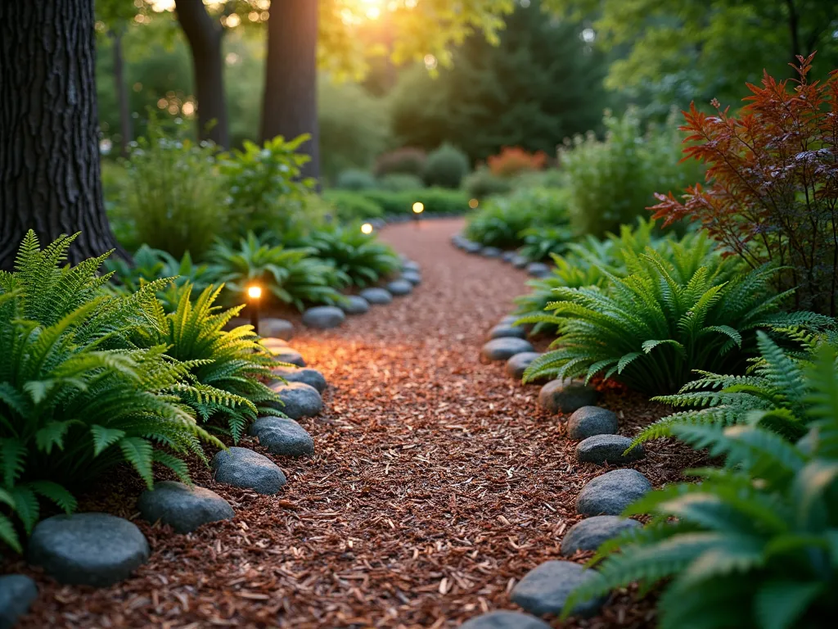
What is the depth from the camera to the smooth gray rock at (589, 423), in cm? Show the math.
Edges: (567, 427), (617, 417)
True span across the view ≈ 28.2 cm
Span in the image = √((617 − 567)² + (427 − 417)²) = 51 px
Focal length ≈ 640 px
Depth = focal length × true span / span in the image = 640 × 28.2 / 51 = 353.9 cm
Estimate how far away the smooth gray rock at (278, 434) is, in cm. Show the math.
Edges: (250, 432), (313, 441)
True span across the view ≈ 33.6 cm
Span in the image = √((313 − 250)² + (441 − 432)²) = 64 px
Depth = focal length × true span / span in the image = 640 × 33.6 / 64 = 336.0 cm
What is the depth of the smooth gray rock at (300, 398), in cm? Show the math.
Edges: (270, 386), (322, 409)
True span across the view ≈ 34.2 cm
Span in the image = √((322 − 270)² + (409 − 386)²) = 57 px
Depth = focal length × true span / span in the image = 640 × 34.2 / 57 = 384.0 cm
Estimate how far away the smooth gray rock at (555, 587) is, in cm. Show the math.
Edges: (512, 601), (601, 598)
True span across the view ≈ 30.1 cm
Span in the image = √((601 − 512)² + (601 − 598)²) = 89 px
Depth = focal length × true span / span in the image = 640 × 30.1 / 89 = 216.4 cm
